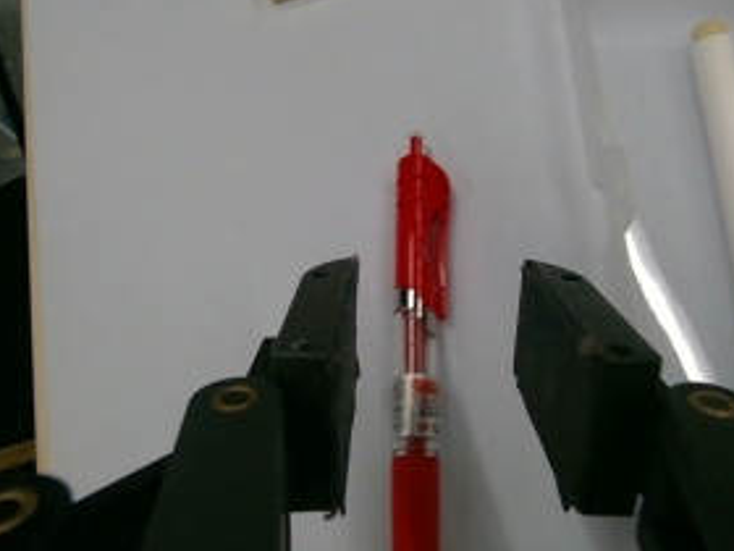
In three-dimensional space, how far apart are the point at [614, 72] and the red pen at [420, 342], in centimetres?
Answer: ~11.7cm.
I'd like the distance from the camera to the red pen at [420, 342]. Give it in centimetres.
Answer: ~15.0cm.
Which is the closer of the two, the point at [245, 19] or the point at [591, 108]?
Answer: The point at [591, 108].
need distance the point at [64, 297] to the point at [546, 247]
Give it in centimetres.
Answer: ~14.5cm.
